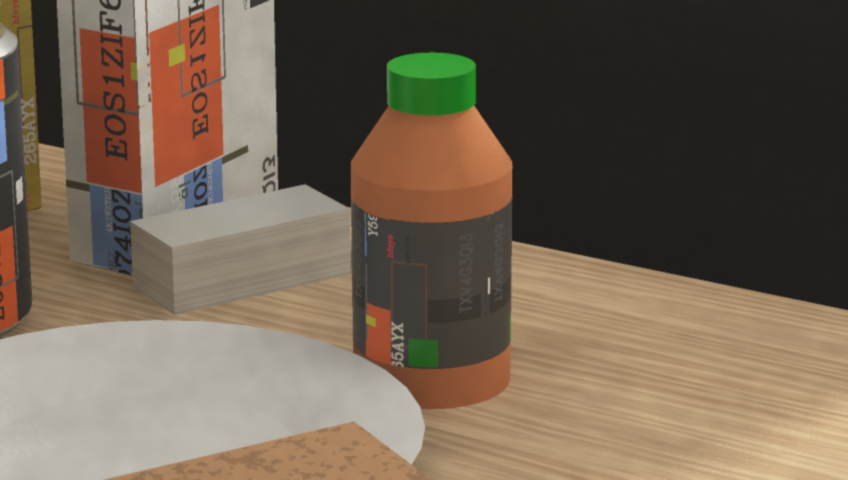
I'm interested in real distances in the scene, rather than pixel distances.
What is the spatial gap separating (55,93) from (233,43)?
41.8 cm

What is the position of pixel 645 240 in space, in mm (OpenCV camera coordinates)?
(106, 0, 1323)

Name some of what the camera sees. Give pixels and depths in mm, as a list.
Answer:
- block [240,248]: 1041 mm

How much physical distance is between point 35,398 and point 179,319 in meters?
0.10

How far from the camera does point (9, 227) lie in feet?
3.28

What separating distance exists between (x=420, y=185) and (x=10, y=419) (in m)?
0.16

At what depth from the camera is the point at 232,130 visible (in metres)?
1.10

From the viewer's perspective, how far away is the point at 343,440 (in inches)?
31.78

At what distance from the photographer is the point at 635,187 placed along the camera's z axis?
1.32 meters

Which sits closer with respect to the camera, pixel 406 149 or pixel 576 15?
pixel 406 149

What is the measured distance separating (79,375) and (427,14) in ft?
1.43

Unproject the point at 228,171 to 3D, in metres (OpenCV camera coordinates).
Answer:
(-0.078, -0.027, 1.104)

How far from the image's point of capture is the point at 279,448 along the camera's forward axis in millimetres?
802

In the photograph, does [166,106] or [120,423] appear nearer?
[120,423]

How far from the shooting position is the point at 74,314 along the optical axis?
103.5 centimetres

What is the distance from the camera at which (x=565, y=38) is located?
1312 millimetres

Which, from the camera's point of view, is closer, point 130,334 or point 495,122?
point 130,334

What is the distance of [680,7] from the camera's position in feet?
4.18
